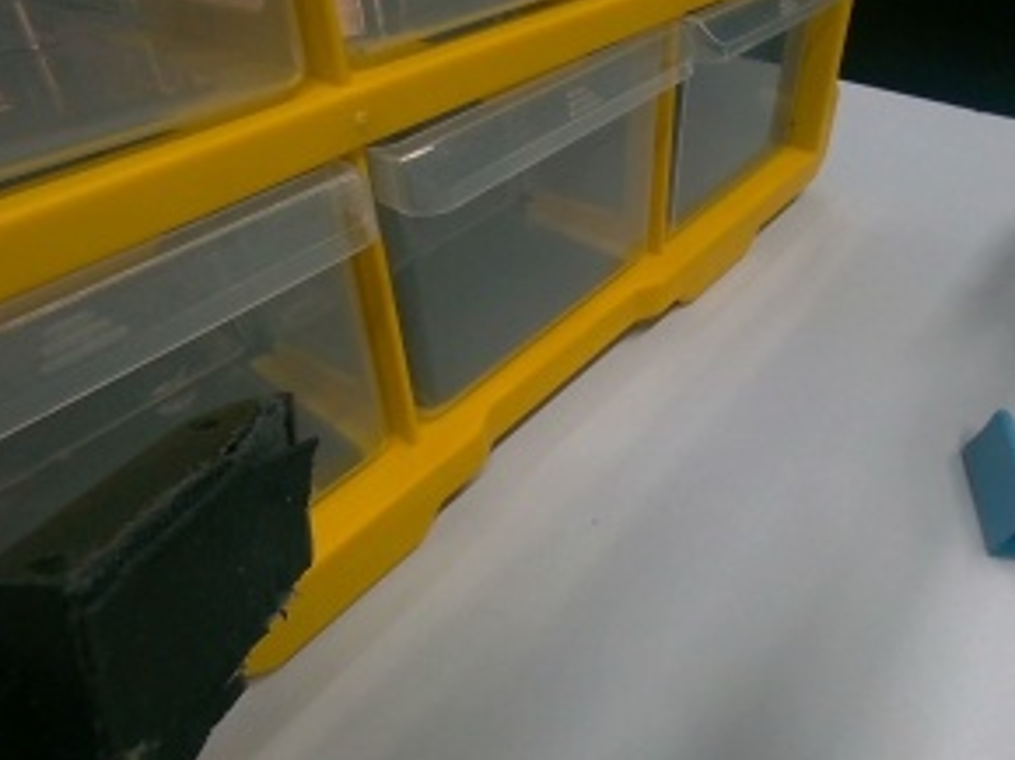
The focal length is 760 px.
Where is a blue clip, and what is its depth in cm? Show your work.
Location: (1009, 467)
Endpoints: (1008, 411), (1008, 555)
Size in pixels = 555 − 411 = 144 px
Actual size ≈ 4.3 cm
Depth = focal length × actual size / size in pixels = 760 × 4.3 / 144 = 22.7 cm
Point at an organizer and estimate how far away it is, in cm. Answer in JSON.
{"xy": [26, 397], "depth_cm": 11.1}
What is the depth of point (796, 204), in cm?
36.3
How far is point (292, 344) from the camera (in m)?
0.163
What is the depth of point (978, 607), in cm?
19.9
